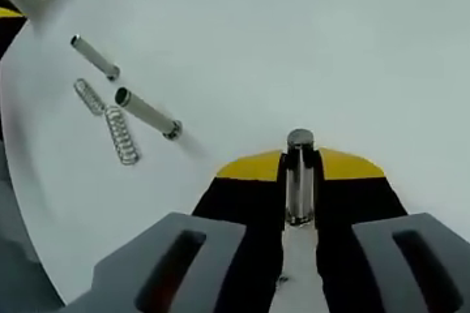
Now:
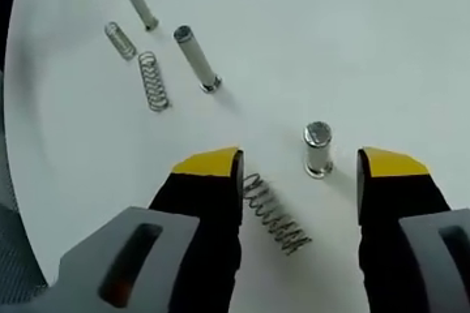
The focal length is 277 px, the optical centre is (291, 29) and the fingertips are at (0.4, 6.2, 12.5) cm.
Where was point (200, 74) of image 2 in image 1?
[157, 125]
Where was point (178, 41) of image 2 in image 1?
[120, 104]
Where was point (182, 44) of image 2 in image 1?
[125, 106]
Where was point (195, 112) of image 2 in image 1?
[163, 160]
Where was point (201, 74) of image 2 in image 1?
[158, 125]
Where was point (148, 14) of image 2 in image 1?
[107, 65]
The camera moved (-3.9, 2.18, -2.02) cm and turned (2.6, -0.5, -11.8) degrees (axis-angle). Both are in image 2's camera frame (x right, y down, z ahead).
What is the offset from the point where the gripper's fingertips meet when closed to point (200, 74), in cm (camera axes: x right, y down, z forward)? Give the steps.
Match in image 1: (157, 125)
Lens distortion: too large to triangulate
Estimated depth ~ 18.2 cm
Right of the camera ~ -6.3 cm
Down from the camera ~ 3.1 cm
Offset = (right, down, depth) - fingertips = (-6.3, 3.1, 18.2) - (0.4, 6.2, 12.5) = (-6.7, -3.1, 5.7) cm
Would the fingertips close on that exact spot? no
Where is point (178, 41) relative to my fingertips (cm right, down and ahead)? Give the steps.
Match in image 1: (120, 104)
Lens distortion: too large to triangulate
Estimated depth ~ 15.5 cm
Right of the camera ~ -6.7 cm
Down from the camera ~ 0.7 cm
Offset = (right, down, depth) - fingertips = (-6.7, 0.7, 15.5) - (0.4, 6.2, 12.5) = (-7.1, -5.5, 3.0) cm
Would the fingertips close on that exact spot? no
